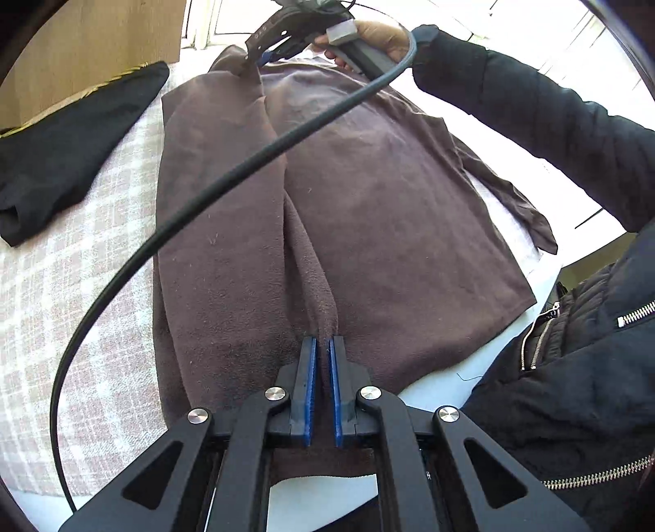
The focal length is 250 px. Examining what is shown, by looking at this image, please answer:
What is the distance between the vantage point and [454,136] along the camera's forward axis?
0.374 metres

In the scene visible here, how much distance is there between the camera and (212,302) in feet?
0.408

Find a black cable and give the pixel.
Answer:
(184, 213)

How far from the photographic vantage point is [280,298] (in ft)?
0.440

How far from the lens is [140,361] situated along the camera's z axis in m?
0.121

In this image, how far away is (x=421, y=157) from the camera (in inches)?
12.37

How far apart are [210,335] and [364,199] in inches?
7.30

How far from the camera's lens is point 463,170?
0.335 metres

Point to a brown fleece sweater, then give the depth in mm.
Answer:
(389, 205), 243 mm

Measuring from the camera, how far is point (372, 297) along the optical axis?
0.192m

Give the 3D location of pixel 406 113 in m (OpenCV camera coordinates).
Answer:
(0.138, -0.274, 0.340)

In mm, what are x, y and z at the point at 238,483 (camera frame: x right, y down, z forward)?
(-19, 46, 39)

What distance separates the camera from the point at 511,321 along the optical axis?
0.786 ft

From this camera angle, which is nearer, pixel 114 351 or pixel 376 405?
pixel 376 405

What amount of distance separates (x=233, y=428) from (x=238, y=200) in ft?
0.435

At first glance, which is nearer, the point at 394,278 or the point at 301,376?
the point at 301,376

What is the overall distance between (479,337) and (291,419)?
22.3cm

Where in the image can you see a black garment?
[70, 156]

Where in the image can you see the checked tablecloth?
(112,361)

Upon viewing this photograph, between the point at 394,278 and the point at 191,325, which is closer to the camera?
the point at 191,325

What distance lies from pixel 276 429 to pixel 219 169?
172 mm
